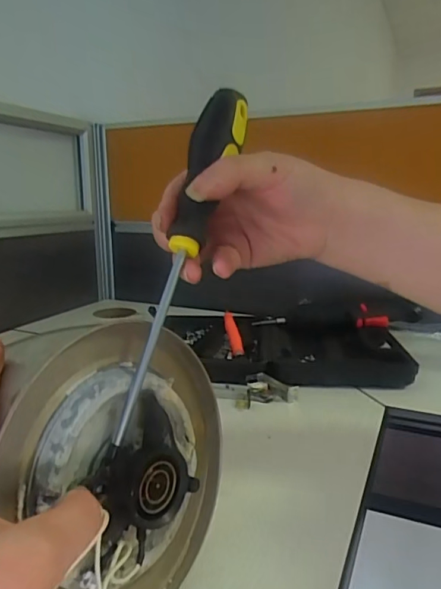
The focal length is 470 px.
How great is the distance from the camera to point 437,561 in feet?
1.803

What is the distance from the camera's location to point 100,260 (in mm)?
984

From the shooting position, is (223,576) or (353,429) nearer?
(223,576)

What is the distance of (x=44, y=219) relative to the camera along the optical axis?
84.5 centimetres

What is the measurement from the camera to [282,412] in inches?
19.47

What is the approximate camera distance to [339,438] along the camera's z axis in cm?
44.0

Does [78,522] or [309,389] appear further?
[309,389]

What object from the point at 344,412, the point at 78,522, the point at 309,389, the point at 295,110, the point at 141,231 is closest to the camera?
the point at 78,522

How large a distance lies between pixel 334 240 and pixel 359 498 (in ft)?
0.643

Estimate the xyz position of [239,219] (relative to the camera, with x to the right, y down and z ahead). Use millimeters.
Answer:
(12, -49, 305)

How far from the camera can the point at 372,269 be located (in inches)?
12.44

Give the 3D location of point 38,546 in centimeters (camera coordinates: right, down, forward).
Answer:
(-5.8, 8.0, 14.9)

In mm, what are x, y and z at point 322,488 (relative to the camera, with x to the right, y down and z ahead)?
(79, 150, 364)

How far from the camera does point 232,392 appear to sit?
51.7 centimetres

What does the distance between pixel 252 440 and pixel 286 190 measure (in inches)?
9.90

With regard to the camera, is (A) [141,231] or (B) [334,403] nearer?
(B) [334,403]

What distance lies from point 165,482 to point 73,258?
750 mm

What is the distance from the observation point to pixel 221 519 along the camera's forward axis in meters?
0.325

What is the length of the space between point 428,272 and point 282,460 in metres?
0.199

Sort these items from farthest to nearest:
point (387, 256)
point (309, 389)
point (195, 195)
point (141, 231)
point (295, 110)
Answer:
point (141, 231) > point (295, 110) > point (309, 389) > point (387, 256) > point (195, 195)

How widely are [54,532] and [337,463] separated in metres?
0.291

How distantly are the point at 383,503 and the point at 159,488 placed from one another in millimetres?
424

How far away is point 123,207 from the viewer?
105.0 centimetres
